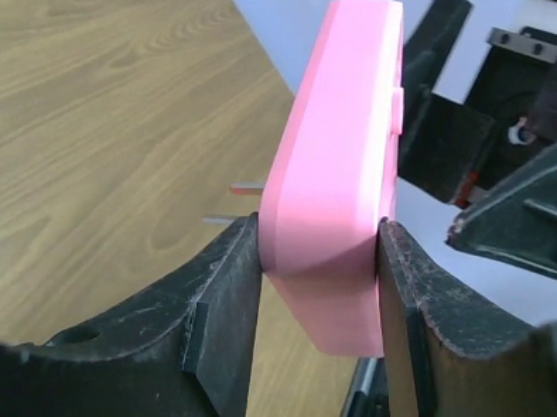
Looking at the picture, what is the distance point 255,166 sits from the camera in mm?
622

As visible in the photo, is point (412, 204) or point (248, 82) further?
point (412, 204)

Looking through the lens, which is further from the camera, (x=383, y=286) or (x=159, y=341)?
(x=383, y=286)

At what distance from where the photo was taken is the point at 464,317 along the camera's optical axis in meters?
0.079

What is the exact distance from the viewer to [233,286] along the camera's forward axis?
0.112 metres

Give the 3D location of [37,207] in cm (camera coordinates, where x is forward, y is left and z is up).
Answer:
(39.3, 16.1, 0.2)

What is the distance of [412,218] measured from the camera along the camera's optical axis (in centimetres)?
82.6

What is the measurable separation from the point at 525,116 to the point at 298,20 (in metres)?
0.522

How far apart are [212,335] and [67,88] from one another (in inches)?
15.96

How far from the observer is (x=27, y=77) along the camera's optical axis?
425mm

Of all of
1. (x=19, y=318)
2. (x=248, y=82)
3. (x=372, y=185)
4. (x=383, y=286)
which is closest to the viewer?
(x=383, y=286)

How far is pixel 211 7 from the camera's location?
67.3cm

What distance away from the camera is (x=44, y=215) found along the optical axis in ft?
1.298

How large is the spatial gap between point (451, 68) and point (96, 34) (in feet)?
1.441

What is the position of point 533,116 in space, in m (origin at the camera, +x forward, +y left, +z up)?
(0.250, -0.122, 0.044)

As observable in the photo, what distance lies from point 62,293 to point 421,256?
327mm

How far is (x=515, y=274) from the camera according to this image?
80.5 centimetres

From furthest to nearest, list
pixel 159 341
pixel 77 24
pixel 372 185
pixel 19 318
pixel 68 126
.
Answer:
pixel 77 24 → pixel 68 126 → pixel 19 318 → pixel 372 185 → pixel 159 341

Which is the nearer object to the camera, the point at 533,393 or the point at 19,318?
the point at 533,393

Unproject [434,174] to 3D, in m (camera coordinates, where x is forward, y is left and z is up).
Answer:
(0.285, -0.083, 0.018)

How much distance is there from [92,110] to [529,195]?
1.205 feet

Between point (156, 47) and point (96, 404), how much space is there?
0.545m

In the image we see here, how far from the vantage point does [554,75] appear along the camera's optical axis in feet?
0.802
